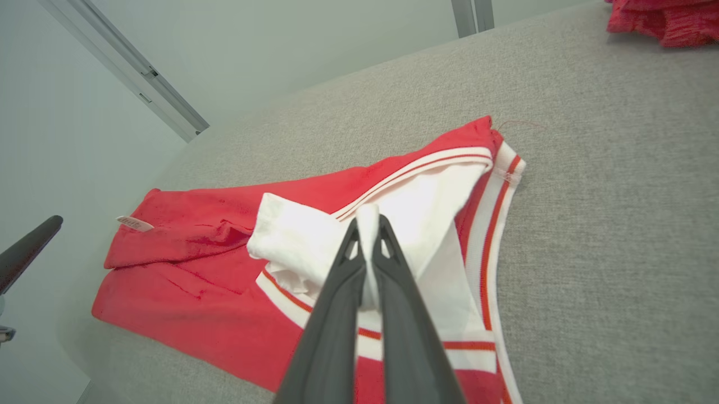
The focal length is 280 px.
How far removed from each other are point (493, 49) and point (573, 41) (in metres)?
0.070

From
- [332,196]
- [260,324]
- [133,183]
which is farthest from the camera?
[133,183]

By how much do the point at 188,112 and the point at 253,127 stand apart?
746mm

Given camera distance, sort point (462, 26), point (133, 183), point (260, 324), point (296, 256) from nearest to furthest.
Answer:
1. point (296, 256)
2. point (260, 324)
3. point (462, 26)
4. point (133, 183)

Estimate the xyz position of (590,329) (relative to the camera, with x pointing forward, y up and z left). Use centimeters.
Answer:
(11.8, -5.6, -9.9)

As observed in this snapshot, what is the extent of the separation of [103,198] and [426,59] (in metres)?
0.910

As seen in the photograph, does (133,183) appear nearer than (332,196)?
No

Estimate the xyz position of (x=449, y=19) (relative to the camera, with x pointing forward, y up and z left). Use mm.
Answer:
(586, 386, -187)

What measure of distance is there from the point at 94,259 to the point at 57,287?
0.385 meters

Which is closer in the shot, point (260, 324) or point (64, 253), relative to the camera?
point (260, 324)

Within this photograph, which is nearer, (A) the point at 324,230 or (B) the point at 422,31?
(A) the point at 324,230

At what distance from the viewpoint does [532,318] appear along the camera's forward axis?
12.9 centimetres

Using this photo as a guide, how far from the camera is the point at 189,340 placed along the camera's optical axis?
0.689 feet

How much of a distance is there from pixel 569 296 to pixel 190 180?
468mm

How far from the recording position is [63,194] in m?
0.671

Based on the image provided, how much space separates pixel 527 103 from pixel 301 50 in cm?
67.8

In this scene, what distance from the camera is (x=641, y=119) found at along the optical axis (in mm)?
160

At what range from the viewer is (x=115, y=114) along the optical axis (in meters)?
0.787

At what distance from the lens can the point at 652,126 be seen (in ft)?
0.508

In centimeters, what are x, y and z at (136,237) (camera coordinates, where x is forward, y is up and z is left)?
(31.3, -4.3, 26.0)

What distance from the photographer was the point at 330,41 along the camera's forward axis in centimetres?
69.2

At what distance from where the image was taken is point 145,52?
87.1 centimetres

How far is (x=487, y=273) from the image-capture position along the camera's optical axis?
146 mm
